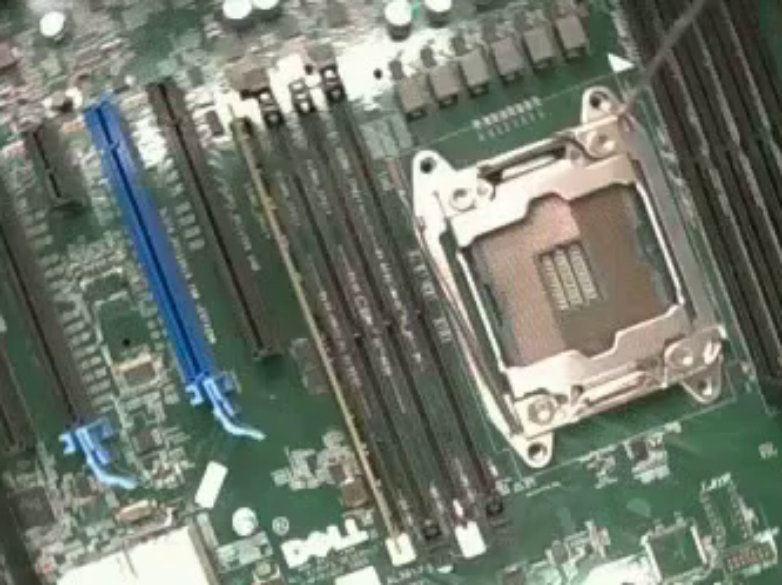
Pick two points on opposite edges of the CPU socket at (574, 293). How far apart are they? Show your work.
Physical span ≈ 8.3 cm
Edge pixels: (520, 149), (617, 404)
Apparent span = sqrt((617 - 520)^2 + (404 - 149)^2) = 273 px
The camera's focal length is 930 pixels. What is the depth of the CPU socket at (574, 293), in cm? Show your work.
Depth = focal length * physical span / apparent span = 930 * 8.3 / 273 = 28.3 cm
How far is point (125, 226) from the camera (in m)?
0.288
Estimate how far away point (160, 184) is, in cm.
28.8
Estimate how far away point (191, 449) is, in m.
0.291
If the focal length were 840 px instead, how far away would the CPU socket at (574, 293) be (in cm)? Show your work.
Depth = focal length * physical span / apparent span = 840 * 8.3 / 273 = 25.5 cm
